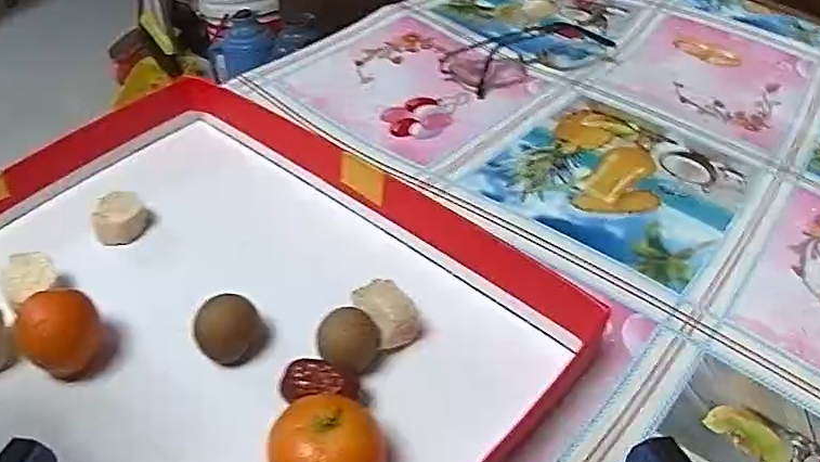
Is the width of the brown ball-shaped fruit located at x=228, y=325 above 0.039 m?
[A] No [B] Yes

A

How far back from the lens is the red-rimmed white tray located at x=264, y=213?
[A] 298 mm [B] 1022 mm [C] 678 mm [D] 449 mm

A

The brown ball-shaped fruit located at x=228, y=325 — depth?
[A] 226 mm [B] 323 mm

A

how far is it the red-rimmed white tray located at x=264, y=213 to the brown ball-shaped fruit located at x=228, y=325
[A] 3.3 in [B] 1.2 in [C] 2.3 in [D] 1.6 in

A

